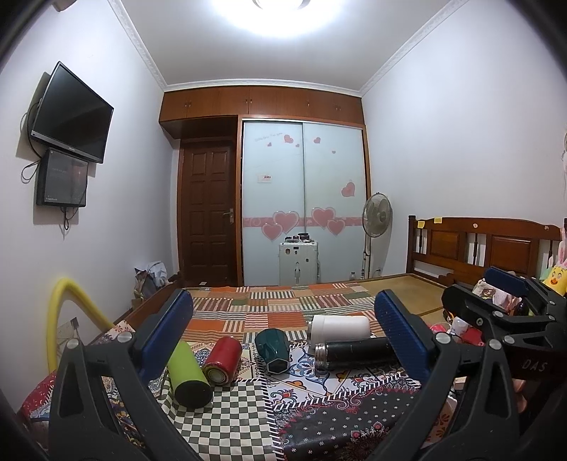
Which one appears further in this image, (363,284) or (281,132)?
(281,132)

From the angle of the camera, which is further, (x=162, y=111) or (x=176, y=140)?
(x=176, y=140)

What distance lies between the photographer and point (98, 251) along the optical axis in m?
1.151

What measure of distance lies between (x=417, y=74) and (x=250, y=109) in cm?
185.0

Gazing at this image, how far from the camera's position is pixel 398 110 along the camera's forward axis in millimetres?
1716

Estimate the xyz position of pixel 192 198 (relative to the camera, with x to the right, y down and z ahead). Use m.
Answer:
(-1.265, -0.418, 2.843)

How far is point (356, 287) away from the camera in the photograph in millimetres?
1478

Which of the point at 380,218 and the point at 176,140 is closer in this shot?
the point at 380,218

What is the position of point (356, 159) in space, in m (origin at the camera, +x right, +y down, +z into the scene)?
(0.889, -0.846, 2.468)

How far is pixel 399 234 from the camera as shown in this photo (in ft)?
6.357

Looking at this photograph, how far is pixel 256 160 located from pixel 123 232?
1582mm

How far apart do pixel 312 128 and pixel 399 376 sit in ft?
8.391

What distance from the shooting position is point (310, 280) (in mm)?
2036

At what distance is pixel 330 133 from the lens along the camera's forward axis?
2.417 meters

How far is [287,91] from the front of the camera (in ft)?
7.539

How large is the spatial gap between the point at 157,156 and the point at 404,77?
2.871m

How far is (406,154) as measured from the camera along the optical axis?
1719 mm

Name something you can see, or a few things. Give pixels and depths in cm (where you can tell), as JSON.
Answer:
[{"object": "tablecloth", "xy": [319, 418]}, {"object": "lime-green bottle", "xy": [188, 372], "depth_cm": 27.2}, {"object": "red can", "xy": [222, 360], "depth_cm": 33.5}, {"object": "black flask", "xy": [356, 354], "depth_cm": 35.0}, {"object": "dark green cup", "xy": [272, 350], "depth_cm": 37.7}, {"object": "white flask", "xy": [341, 328], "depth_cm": 42.6}]
